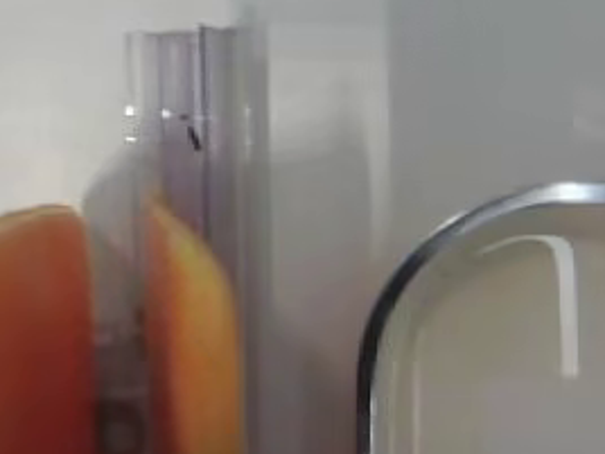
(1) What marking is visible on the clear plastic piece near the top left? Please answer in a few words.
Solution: A small dark mark
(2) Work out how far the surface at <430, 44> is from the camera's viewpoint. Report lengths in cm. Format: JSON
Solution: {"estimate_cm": 17.6}
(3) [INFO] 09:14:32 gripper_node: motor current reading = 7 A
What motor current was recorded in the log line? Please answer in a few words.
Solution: 7 A
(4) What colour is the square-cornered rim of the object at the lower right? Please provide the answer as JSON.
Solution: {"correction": "The visible corner of the rim is rounded, not square.", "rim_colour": "silver, with dark areas"}
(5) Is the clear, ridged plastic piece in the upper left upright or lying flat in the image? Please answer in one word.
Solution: Upright
